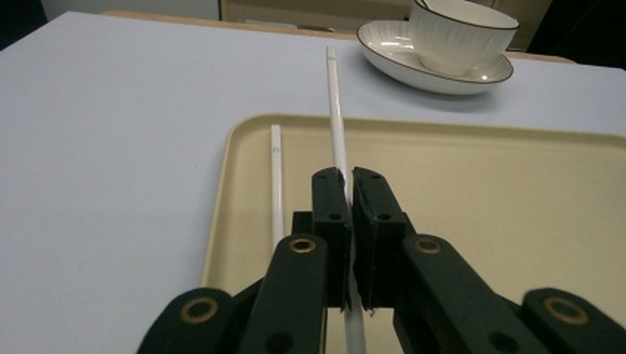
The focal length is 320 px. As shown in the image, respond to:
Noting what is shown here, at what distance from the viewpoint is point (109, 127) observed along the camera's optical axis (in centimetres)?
22.5

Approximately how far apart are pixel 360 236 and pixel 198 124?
19.4 centimetres

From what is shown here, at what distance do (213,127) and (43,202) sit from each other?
113 mm

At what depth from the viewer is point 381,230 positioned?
75mm

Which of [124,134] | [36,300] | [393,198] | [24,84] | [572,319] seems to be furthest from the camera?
[24,84]

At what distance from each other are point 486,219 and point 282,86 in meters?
0.21

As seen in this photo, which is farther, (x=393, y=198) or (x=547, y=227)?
(x=547, y=227)

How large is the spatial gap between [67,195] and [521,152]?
33.0cm

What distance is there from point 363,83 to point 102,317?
297mm

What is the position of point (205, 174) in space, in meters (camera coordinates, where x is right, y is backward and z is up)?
(-0.068, -0.204, 0.001)

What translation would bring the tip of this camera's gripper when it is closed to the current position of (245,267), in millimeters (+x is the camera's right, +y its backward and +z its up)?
(-42, -41, -37)

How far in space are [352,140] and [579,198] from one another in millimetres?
173

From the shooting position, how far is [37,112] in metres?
0.23

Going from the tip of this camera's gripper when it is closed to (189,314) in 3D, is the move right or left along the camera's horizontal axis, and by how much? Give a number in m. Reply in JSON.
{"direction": "left", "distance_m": 0.032}

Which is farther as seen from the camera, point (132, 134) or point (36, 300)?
point (132, 134)

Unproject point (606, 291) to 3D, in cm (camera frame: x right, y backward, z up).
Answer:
(16.1, -17.4, -6.3)

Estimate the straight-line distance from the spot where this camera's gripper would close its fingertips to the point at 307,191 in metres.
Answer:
0.09

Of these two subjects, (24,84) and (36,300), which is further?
(24,84)

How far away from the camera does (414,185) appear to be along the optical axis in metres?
0.22

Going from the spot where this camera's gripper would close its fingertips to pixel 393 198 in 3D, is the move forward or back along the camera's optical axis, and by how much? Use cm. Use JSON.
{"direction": "back", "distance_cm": 2.8}

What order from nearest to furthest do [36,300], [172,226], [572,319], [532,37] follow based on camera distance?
1. [572,319]
2. [36,300]
3. [172,226]
4. [532,37]

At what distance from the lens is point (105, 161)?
0.20m

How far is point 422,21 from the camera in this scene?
327 mm

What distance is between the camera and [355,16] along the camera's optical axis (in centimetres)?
136.8

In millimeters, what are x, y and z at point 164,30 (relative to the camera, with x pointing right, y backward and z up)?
(-176, -379, 175)

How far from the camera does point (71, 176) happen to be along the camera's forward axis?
0.611ft

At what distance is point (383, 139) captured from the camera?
0.839 ft
